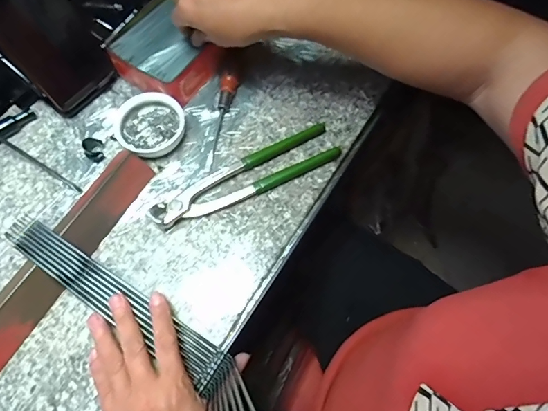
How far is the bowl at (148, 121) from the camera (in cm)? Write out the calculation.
Opposite edges: (112, 125), (185, 125)
True size parallel to the image plane ≈ 7.8 cm
Size in the image = 185 − 112 = 73 px
Focal length ≈ 400 px
Depth = focal length × true size / size in the image = 400 × 7.8 / 73 = 42.7 cm
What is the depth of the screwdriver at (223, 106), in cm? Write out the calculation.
Opposite edges: (236, 75), (205, 169)
True size parallel to the image plane ≈ 10.7 cm
Size in the image = √((236 − 205)² + (169 − 75)²) = 99 px
Depth = focal length × true size / size in the image = 400 × 10.7 / 99 = 43.2 cm
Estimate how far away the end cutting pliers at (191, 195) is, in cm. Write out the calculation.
Opposite edges: (160, 228), (337, 147)
True size parallel to the image plane ≈ 19.7 cm
Size in the image = √((337 − 160)² + (228 − 147)²) = 195 px
Depth = focal length × true size / size in the image = 400 × 19.7 / 195 = 40.4 cm
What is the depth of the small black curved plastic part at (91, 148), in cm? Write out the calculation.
Opposite edges: (94, 137), (94, 162)
True size parallel to the image plane ≈ 2.6 cm
Size in the image = 162 − 137 = 25 px
Depth = focal length × true size / size in the image = 400 × 2.6 / 25 = 41.6 cm
